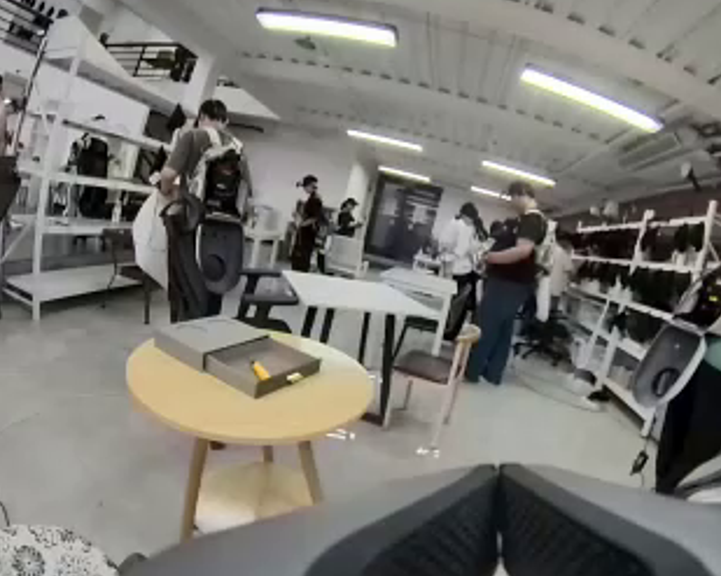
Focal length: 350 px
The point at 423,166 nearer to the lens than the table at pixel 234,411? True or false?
false
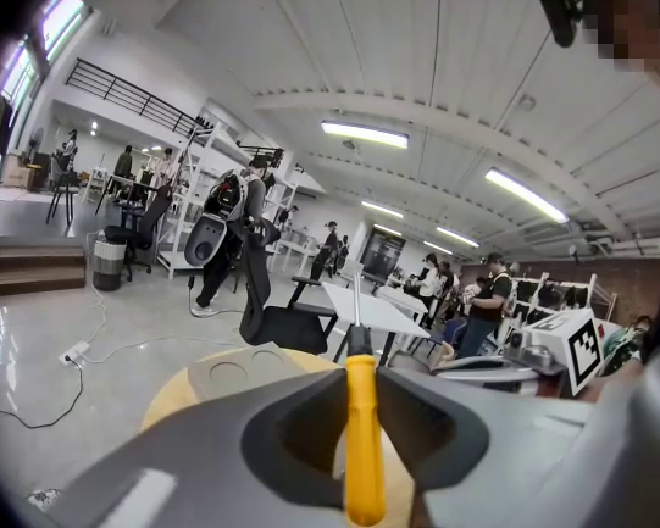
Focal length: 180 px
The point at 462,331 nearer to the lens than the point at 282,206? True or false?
true
